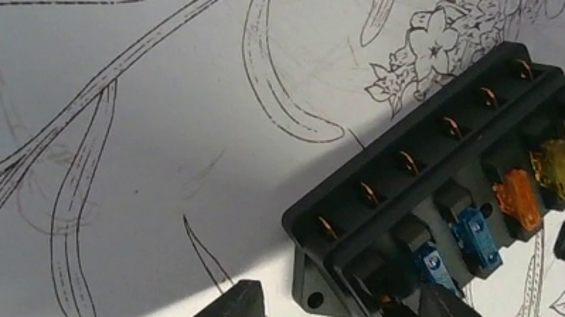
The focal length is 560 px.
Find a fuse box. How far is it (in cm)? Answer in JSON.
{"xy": [460, 181], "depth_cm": 15.7}
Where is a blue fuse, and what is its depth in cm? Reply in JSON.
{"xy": [473, 234], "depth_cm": 15.8}
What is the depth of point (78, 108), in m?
0.128
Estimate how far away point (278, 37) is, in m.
0.144
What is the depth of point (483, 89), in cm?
16.5
